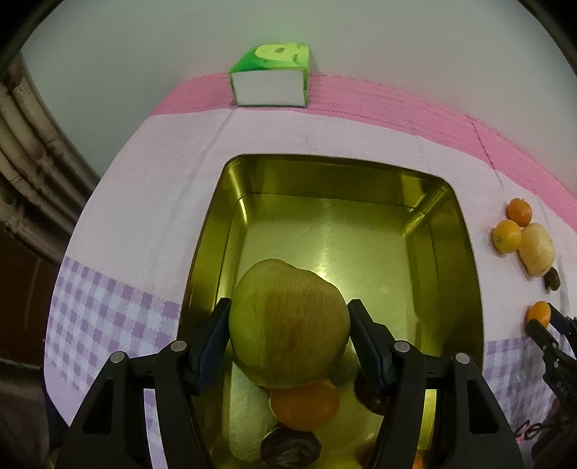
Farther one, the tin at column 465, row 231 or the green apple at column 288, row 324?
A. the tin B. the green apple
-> A
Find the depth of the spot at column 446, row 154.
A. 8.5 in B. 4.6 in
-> A
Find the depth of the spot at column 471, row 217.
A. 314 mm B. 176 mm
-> B
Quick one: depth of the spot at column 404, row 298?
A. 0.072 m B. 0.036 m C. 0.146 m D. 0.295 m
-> C
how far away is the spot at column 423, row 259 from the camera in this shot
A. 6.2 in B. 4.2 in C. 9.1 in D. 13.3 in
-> A
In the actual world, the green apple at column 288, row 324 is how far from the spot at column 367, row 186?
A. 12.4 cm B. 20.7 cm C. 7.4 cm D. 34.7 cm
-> A
